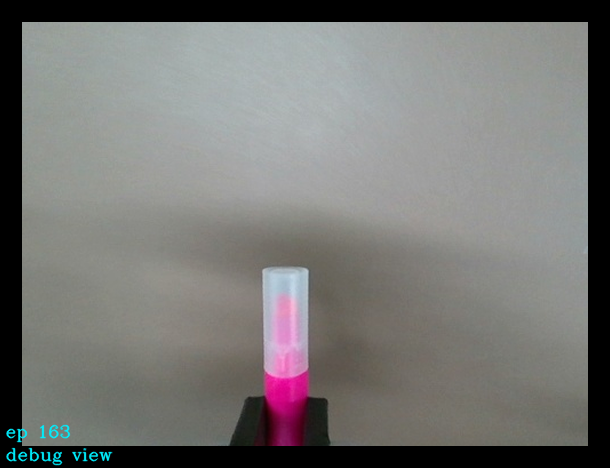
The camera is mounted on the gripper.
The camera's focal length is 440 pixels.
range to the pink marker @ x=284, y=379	0.146 meters
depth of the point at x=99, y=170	0.251 meters
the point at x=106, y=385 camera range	0.274 meters
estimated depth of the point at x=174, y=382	0.273 meters
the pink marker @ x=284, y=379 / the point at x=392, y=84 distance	0.170 meters
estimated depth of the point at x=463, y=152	0.248 meters
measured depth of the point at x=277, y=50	0.240 meters
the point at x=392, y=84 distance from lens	0.242 meters
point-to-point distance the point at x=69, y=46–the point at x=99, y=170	0.065 meters
